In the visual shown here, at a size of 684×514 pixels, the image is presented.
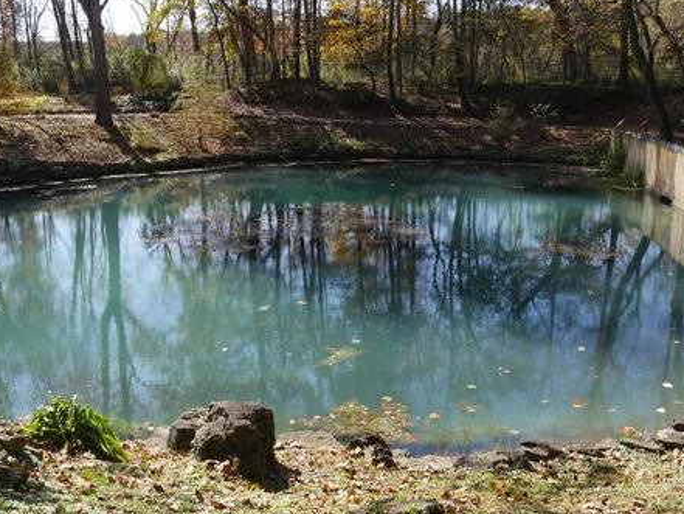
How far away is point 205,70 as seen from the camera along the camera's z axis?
129ft

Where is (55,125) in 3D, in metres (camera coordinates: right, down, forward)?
(-10.78, -4.96, 29.04)

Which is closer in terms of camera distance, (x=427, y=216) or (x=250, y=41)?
(x=427, y=216)

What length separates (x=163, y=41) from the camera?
6852cm

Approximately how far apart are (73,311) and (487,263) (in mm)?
8335

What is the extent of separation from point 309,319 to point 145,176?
698 inches

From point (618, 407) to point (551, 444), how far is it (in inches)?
72.8

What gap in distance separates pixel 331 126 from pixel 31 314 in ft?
75.4

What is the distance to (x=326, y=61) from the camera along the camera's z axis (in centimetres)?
4388

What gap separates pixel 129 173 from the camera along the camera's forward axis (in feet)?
93.4

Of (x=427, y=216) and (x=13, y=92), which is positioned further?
(x=13, y=92)

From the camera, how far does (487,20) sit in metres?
36.9

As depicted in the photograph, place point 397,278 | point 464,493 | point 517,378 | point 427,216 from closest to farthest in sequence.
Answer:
point 464,493 < point 517,378 < point 397,278 < point 427,216

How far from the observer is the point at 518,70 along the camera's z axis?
52574mm

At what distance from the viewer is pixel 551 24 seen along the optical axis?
36917mm

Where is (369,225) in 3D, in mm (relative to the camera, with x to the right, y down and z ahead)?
(709, -795, 20109)

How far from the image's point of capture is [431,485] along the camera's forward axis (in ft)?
21.4

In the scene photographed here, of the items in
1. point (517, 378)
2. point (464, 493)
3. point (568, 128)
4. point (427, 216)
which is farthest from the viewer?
point (568, 128)

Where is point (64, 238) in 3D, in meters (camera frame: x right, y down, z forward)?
(-6.77, -0.45, 18.85)

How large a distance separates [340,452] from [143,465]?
6.80ft

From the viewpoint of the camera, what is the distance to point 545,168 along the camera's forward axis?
30.5m

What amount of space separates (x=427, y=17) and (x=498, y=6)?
537 cm

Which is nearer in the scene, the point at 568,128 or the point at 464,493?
the point at 464,493
